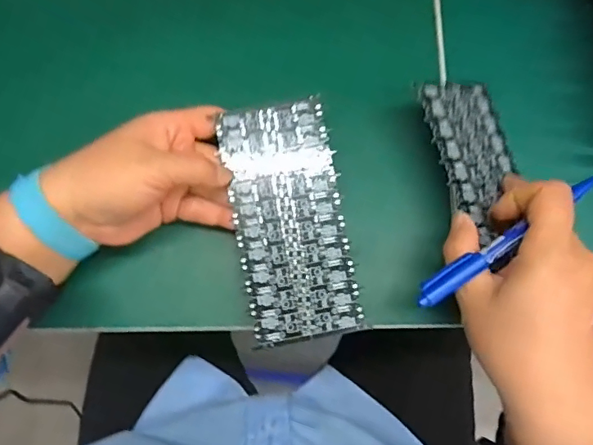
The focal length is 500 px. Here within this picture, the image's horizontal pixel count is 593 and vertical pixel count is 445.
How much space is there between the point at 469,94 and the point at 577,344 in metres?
0.190

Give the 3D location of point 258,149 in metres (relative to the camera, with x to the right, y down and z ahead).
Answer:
(-0.027, -0.051, 0.348)

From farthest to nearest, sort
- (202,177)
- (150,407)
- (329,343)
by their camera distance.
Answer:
(329,343), (150,407), (202,177)

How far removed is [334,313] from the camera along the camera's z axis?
340 millimetres

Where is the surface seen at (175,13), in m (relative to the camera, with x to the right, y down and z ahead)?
(-0.108, -0.187, 0.447)

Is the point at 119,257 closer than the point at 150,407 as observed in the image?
Yes

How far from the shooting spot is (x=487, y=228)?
1.103ft

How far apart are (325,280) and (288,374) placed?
33.5 cm

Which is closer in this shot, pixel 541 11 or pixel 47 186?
pixel 47 186

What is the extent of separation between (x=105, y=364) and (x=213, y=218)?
333 millimetres

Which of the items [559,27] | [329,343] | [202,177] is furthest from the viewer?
[329,343]

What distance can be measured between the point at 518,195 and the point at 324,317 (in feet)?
0.477

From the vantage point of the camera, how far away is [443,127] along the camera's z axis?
0.349 metres

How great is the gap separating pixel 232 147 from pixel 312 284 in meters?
0.109

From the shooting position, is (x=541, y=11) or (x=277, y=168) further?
(x=541, y=11)

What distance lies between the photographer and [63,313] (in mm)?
345

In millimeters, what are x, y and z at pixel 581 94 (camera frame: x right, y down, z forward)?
(231, -104, 410)

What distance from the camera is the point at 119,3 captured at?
0.437m

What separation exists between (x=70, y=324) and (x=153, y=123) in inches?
5.97

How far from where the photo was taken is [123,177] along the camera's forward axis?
0.299m

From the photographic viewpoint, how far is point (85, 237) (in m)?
0.323

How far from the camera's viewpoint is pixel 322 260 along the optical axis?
34.3cm

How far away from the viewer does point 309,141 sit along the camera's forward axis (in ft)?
1.142
